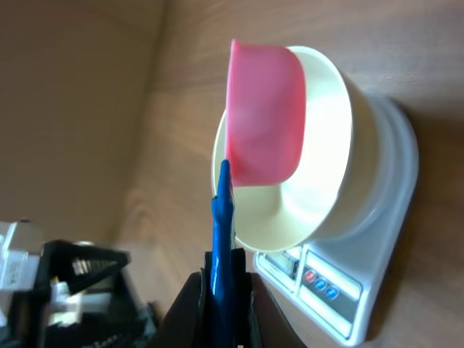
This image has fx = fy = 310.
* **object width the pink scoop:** 3 cm
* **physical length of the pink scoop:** 6 cm
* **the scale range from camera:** 29 cm
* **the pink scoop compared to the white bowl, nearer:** the pink scoop
